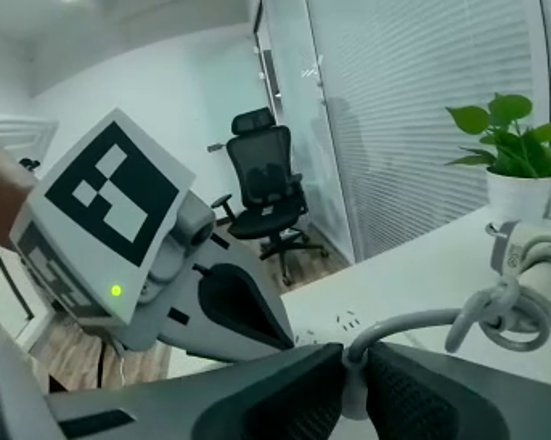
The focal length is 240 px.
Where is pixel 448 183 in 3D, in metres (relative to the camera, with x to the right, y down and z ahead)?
(0.477, -0.107, 0.554)

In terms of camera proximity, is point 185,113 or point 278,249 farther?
point 185,113

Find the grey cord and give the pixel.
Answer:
(410,325)

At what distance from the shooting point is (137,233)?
120 millimetres

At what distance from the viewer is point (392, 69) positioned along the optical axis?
0.632 m

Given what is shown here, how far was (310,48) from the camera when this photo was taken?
3.868ft

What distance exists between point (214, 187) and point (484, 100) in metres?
3.058

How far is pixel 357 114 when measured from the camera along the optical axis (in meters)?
0.950

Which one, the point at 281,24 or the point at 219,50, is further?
the point at 219,50

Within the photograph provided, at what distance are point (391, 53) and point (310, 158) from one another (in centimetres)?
119.1

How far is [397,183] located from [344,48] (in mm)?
616

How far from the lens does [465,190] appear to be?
0.500 meters

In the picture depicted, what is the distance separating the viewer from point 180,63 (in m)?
2.764

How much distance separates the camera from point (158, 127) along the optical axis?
2.956m

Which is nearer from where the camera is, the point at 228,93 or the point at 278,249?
the point at 278,249

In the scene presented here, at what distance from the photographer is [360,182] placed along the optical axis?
1.139 m

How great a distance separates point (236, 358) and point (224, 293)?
52 millimetres

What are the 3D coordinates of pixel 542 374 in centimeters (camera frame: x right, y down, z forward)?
(19.3, 12.7, 9.1)
